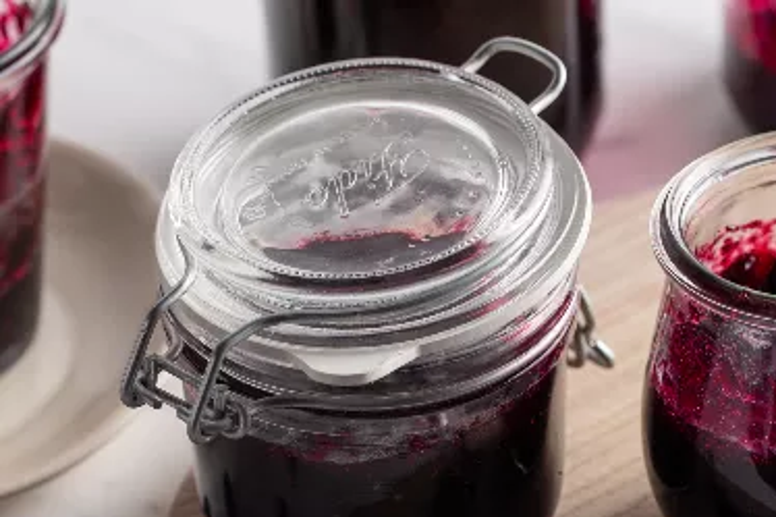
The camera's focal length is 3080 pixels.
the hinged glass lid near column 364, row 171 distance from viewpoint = 0.713m
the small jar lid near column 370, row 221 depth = 0.697m
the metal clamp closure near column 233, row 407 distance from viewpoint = 0.677m
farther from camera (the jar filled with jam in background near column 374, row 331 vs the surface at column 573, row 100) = the surface at column 573, row 100
